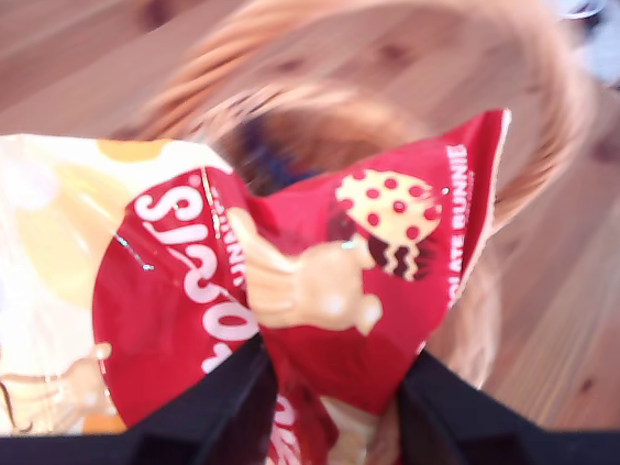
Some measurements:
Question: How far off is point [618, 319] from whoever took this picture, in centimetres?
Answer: It's roughly 40.8 cm from the lens.

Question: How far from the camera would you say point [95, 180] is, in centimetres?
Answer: Depth: 14.6 cm.

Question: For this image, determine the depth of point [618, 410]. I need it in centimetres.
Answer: I'd say 36.8 cm.

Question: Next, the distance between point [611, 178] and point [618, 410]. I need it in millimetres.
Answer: Somewhere around 228 mm.

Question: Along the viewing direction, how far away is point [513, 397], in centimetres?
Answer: Its depth is about 35.8 cm.

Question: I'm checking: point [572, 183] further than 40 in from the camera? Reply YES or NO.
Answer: NO

